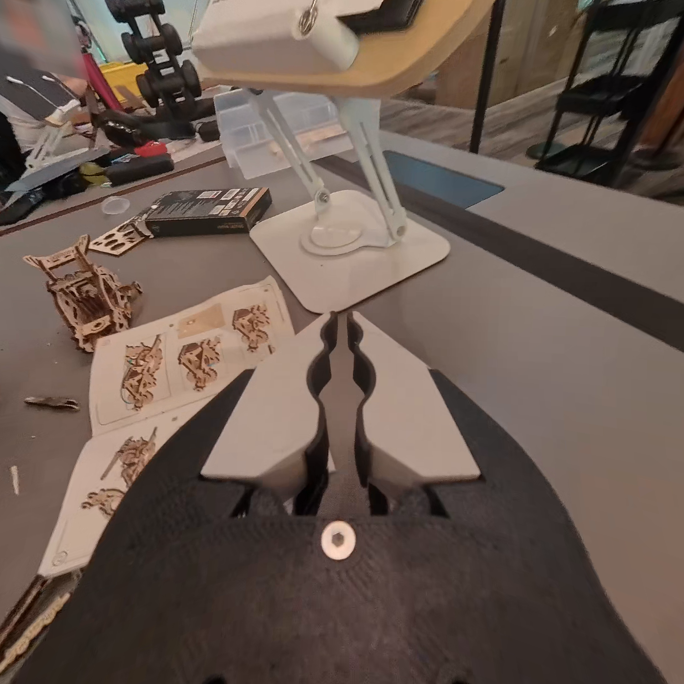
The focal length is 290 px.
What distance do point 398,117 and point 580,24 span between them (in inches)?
68.29

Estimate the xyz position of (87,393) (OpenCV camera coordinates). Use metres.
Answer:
(-0.217, 0.044, 0.244)

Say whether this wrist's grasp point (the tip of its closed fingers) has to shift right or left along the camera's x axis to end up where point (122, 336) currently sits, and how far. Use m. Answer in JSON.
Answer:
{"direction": "left", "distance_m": 0.190}

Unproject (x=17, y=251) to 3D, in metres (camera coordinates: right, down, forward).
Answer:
(-0.531, -0.148, 0.470)

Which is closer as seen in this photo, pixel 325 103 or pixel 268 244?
pixel 268 244

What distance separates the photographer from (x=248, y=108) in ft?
1.475

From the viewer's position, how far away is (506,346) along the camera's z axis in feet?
0.698

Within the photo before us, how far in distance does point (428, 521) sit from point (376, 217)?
1.182 feet

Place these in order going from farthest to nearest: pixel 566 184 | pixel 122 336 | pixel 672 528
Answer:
pixel 566 184 > pixel 122 336 > pixel 672 528

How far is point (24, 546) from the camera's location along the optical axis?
0.171 m

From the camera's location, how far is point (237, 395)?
84 millimetres

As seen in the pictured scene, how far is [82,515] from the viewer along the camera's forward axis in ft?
0.561

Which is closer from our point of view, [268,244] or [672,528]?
[672,528]

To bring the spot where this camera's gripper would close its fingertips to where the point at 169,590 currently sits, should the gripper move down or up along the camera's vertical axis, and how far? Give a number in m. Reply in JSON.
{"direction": "down", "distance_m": 0.053}

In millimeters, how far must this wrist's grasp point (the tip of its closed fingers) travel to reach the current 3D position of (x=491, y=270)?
189

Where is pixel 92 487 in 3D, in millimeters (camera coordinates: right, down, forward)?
(-159, 92, 182)

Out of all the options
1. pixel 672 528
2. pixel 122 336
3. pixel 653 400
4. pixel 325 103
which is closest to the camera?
pixel 672 528

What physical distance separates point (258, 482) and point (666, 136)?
8.460 feet

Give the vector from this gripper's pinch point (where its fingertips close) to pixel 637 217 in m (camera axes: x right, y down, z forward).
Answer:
(0.294, -0.109, 0.133)

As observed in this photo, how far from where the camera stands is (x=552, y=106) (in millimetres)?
2464

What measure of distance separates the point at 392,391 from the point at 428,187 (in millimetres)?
401

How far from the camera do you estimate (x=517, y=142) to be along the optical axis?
2.098 m

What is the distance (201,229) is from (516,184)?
42.1 cm

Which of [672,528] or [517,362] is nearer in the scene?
[672,528]

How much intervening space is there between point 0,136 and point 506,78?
144.02 inches

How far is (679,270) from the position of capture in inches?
9.21

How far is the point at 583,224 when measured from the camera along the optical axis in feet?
0.961
